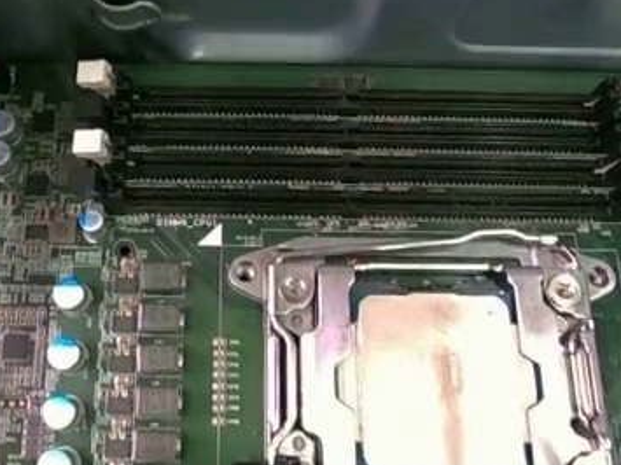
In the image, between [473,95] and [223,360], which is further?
[473,95]

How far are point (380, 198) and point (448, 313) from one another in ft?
0.117

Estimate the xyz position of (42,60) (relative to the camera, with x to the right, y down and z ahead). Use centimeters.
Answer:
(-7.8, -5.0, 19.4)

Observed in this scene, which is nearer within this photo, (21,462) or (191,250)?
(21,462)

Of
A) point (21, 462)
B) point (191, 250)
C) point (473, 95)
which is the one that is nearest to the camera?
point (21, 462)

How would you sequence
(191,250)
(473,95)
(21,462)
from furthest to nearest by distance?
1. (473,95)
2. (191,250)
3. (21,462)

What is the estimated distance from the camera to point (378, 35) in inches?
7.70

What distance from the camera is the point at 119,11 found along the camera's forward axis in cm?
17.6

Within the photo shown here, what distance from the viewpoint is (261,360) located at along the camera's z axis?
17.6cm

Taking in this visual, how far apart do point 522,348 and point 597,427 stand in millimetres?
25

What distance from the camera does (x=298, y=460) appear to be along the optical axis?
0.542 ft

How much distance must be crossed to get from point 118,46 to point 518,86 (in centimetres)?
11.5

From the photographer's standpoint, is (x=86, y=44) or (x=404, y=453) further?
(x=86, y=44)

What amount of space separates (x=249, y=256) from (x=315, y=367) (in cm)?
3.4

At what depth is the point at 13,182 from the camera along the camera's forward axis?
0.182m

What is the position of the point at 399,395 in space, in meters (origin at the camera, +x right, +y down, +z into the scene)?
(0.021, 0.039, 0.171)

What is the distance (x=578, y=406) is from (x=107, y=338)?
11.8cm

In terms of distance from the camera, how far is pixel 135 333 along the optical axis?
0.173m

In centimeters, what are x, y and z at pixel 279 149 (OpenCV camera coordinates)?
(-0.9, -2.3, 19.3)

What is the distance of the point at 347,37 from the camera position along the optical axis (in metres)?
0.196

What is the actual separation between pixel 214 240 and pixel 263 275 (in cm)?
1.6

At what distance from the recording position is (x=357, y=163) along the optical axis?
19.3 cm

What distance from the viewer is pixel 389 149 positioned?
198mm
